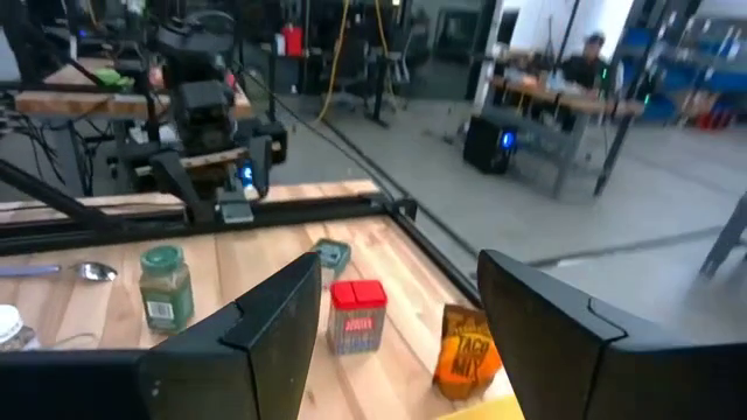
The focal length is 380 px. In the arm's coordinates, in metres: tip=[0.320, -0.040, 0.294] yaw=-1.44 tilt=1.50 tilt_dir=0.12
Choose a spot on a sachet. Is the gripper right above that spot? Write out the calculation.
Sachet: at (465, 349)
Spot straight below the gripper: below the image
Error right in the image ~ 0.108 m
Error up in the image ~ 0.215 m
Image right, in the arm's axes = (cos(yaw), sin(yaw)) = (cos(-1.44), sin(-1.44)) = (0.130, -0.991)
Image up, in the arm's axes = (-sin(yaw), cos(yaw)) = (0.991, 0.130)
Move = error right * image right + error up * image up = 0.108 * (0.130, -0.991) + 0.215 * (0.991, 0.130) = (0.227, -0.079) m
Target = tip + move = (0.320, -0.040) + (0.227, -0.079) = (0.547, -0.119) m
Length of the move = sqrt(0.227**2 + (-0.079)**2) = 0.240 m
Lined up (within 0.02 m)? 0.240 >= 0.02, so no
